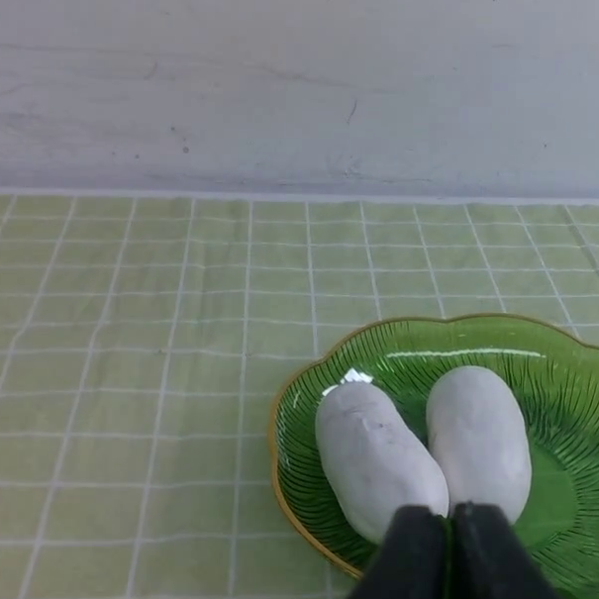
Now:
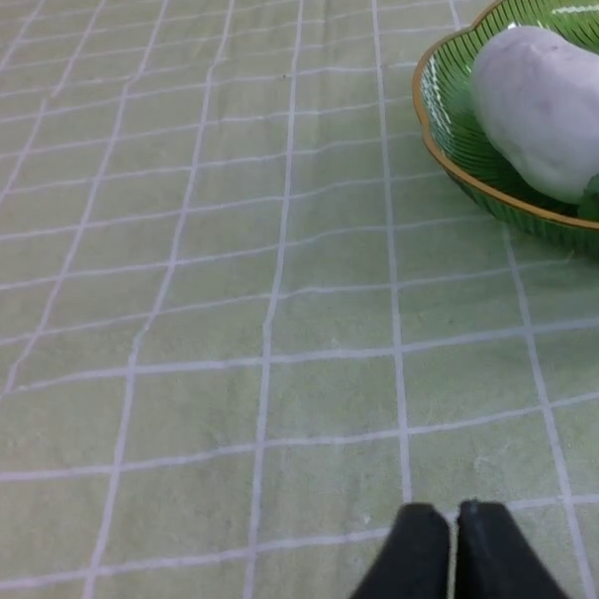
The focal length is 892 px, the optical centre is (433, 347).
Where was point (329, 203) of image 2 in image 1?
[184, 501]
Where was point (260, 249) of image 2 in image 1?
[119, 544]
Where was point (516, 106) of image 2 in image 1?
[346, 468]
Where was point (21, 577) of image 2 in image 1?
out of view
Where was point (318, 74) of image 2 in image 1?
[189, 354]
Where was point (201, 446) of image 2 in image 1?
out of view
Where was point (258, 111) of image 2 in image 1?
[133, 387]
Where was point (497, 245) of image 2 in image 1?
[318, 567]
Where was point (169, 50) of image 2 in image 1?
[57, 302]
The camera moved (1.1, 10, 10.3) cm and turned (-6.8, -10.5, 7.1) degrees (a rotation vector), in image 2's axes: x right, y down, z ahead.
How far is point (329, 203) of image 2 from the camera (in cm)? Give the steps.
Match in image 1: (184, 501)
Lens distortion: small
Corrected for the turn = (184, 501) rotated by (6.8, 10.5, -7.1) degrees = (369, 409)
Disparity in y = 409 - 203 = 206 px
Pixels from centre = 409 - 347 = 62 px
Depth = (focal length * move down - pixels from centre * move ahead) / disparity = (892 * 10 - 62 * 10.3) / 206 = (8920 - 638.6) / 206 = 8281.4 / 206 = 40.2 cm
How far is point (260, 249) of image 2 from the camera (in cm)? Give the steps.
Match in image 1: (119, 544)
Lens distortion: small
Corrected for the turn = (119, 544) rotated by (6.8, 10.5, -7.1) degrees = (316, 454)
Disparity in y = 454 - 249 = 205 px
Pixels from centre = 454 - 347 = 107 px
Depth = (focal length * move down - pixels from centre * move ahead) / disparity = (892 * 10 - 107 * 10.3) / 205 = (8920 - 1102.1) / 205 = 7817.9 / 205 = 38.1 cm
